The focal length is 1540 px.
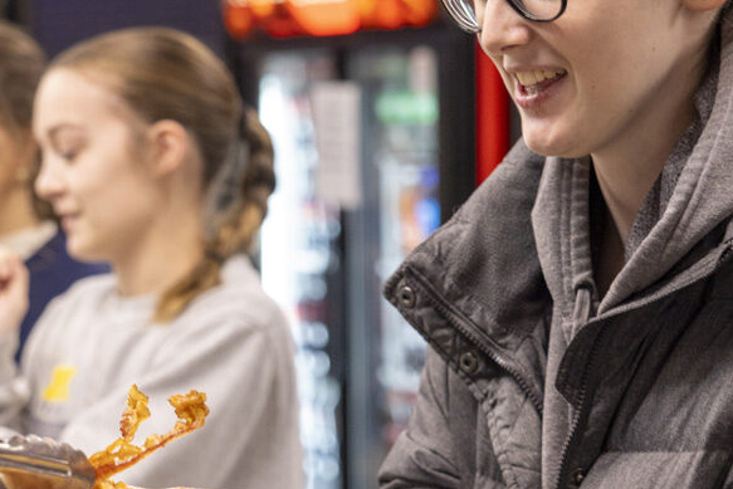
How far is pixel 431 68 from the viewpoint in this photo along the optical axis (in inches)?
209

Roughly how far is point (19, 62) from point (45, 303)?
0.55 m

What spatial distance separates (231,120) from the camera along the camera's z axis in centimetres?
278

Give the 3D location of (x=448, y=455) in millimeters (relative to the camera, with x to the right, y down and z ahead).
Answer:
(92, 238, 1745)

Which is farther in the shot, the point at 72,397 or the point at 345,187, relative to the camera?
the point at 345,187

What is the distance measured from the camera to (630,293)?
151 centimetres

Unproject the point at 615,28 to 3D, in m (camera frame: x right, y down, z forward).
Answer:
(0.24, -0.21, 1.49)

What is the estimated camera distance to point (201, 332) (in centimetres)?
250

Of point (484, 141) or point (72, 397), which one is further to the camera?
point (484, 141)

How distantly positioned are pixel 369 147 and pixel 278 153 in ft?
2.07

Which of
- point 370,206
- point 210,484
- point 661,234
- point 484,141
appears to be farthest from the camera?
point 370,206

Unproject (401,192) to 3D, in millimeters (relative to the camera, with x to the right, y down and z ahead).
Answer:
(124, -184, 5530)

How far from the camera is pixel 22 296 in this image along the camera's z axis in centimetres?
291

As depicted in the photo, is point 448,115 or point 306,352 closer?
point 448,115

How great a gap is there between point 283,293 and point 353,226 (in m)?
0.60

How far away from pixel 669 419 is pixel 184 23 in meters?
4.64

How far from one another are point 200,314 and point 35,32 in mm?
4394

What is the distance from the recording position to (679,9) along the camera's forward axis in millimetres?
1532

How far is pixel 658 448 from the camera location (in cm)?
149

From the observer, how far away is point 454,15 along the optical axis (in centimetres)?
167

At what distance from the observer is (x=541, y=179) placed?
5.77 ft

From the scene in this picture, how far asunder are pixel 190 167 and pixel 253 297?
0.30 m

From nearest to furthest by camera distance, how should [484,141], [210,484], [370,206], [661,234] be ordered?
[661,234] < [210,484] < [484,141] < [370,206]
